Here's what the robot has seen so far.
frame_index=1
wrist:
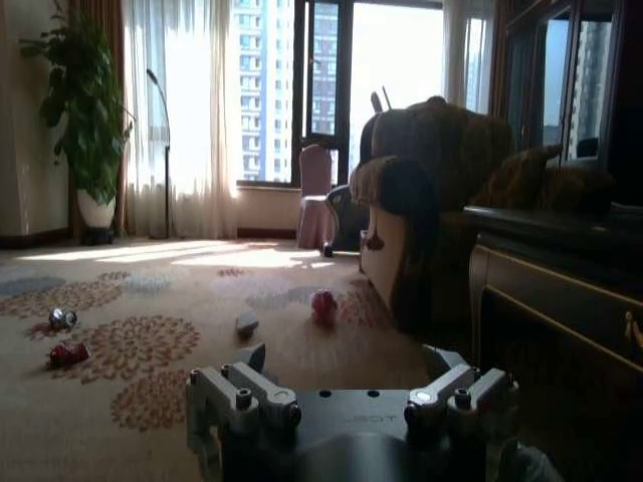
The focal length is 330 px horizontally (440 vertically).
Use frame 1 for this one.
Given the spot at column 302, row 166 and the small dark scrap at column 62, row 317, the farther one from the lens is the spot at column 302, row 166.
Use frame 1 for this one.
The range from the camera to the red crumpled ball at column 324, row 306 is 1.7m.
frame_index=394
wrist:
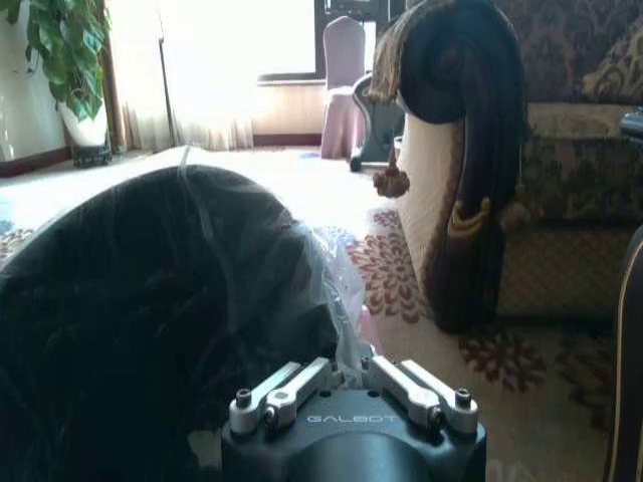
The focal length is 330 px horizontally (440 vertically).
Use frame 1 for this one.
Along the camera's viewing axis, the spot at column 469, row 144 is 2.2m out.
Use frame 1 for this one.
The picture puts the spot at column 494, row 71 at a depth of 3.9m.
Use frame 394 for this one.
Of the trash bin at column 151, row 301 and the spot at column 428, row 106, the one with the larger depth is the spot at column 428, row 106.
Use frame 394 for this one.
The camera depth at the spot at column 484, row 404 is 0.8m.
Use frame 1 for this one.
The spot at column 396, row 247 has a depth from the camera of 1.7m.
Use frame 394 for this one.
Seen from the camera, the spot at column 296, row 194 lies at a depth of 2.1m.
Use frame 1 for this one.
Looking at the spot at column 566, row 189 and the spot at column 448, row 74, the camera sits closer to the spot at column 566, row 189.
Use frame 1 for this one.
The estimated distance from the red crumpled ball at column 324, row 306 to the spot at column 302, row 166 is 2.5m.
